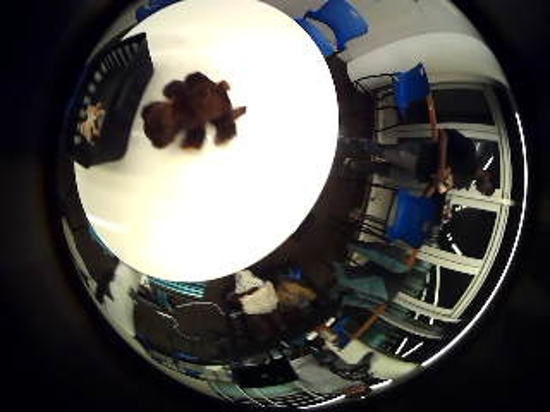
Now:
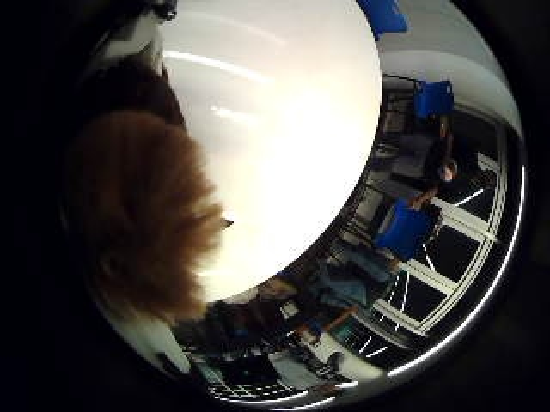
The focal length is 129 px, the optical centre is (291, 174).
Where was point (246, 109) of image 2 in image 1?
[238, 134]
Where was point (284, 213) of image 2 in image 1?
[270, 192]
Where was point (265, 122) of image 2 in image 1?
[249, 139]
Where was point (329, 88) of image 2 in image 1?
[285, 111]
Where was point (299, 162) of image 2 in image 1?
[273, 158]
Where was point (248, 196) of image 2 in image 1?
[245, 179]
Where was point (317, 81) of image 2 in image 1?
[275, 110]
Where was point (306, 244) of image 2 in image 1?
[295, 220]
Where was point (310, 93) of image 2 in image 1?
[272, 118]
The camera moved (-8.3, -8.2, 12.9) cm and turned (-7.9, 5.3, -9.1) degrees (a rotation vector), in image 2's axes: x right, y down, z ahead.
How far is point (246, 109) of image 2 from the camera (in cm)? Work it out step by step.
In image 1: (238, 134)
Lens distortion: too large to triangulate
Depth ~ 14.2 cm
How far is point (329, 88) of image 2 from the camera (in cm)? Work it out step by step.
In image 1: (285, 111)
Lens distortion: too large to triangulate
Depth ~ 19.6 cm
